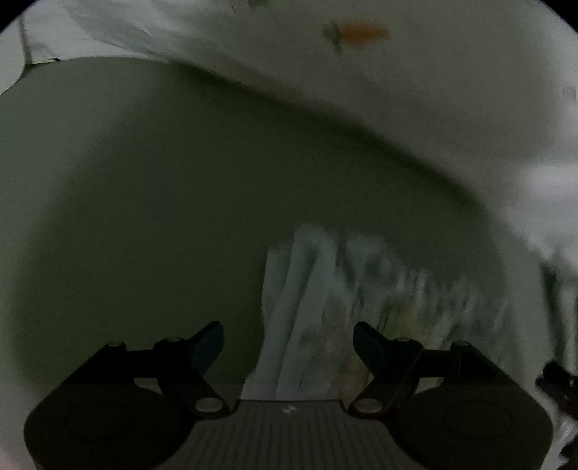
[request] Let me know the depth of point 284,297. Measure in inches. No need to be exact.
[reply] I'd say 10 in.
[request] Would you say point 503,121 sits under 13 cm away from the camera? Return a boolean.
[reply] false
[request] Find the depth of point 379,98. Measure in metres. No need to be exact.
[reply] About 0.34 m.
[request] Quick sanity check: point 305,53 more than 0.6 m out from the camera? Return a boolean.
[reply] false
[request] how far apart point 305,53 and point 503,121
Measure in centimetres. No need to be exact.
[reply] approx 33 cm
